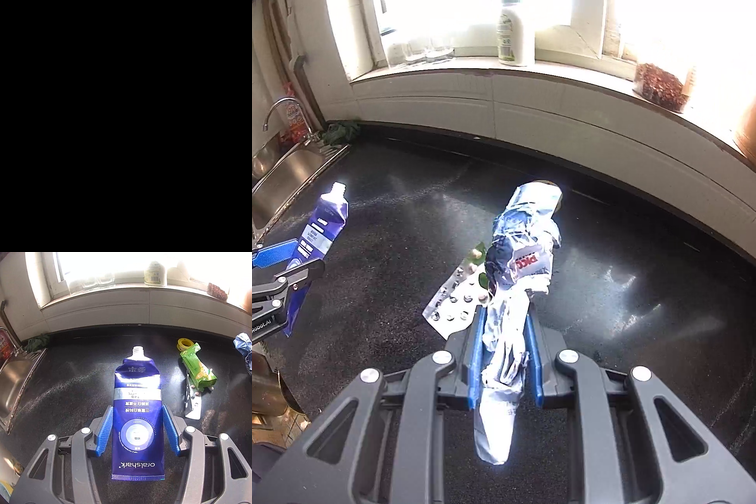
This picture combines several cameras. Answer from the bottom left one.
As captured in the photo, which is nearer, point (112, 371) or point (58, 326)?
point (112, 371)

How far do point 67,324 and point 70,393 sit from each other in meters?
0.303

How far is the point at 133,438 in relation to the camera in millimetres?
102

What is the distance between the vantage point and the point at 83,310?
36.2cm

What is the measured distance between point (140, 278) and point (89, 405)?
0.436 metres

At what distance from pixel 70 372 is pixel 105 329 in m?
0.198

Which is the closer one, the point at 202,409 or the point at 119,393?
the point at 119,393

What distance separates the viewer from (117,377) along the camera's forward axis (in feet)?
0.434

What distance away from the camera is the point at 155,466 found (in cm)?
8.7

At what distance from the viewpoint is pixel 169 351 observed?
34.4cm

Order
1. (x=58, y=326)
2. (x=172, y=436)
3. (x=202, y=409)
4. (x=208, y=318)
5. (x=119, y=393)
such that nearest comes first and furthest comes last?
(x=172, y=436) < (x=119, y=393) < (x=202, y=409) < (x=208, y=318) < (x=58, y=326)

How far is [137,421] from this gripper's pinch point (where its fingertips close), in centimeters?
2.2

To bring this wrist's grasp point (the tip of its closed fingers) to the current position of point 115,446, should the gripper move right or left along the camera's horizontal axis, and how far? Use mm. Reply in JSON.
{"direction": "left", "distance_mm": 23}

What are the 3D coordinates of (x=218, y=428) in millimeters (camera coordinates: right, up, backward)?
(205, -117, -189)

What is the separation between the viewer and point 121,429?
0.352ft

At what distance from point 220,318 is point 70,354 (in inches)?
21.65

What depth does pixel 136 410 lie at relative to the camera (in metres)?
0.114

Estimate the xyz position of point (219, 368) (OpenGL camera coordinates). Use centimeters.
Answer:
(28.5, 2.9, -28.5)

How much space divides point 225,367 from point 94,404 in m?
0.404

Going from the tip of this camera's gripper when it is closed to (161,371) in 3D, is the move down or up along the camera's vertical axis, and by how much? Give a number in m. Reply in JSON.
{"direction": "up", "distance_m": 0.053}

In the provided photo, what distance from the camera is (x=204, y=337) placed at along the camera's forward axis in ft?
1.135

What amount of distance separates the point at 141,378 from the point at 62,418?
0.236 metres

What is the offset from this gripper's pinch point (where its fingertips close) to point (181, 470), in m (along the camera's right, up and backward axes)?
(0.089, -0.144, -0.028)

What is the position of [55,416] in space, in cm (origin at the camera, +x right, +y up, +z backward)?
(-18.5, -9.8, -25.6)

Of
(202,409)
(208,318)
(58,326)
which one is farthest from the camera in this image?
(58,326)

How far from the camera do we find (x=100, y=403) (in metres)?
0.268

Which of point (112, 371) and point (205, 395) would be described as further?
point (112, 371)
